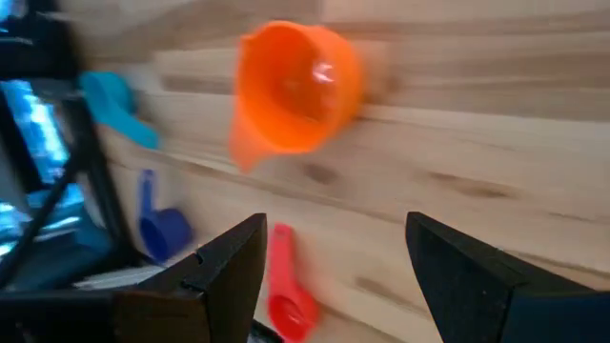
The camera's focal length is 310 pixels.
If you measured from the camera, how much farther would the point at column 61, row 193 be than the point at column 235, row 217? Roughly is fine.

0.11 m

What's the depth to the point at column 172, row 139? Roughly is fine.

0.40 m

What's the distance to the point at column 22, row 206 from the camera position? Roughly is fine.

0.76 m

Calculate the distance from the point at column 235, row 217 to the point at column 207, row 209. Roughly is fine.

0.06 m

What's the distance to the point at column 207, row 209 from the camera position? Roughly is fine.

0.41 m

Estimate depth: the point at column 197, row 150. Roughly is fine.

0.38 m

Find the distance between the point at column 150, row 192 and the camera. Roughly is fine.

0.42 m

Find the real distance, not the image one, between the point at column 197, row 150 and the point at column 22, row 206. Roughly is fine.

0.71 m

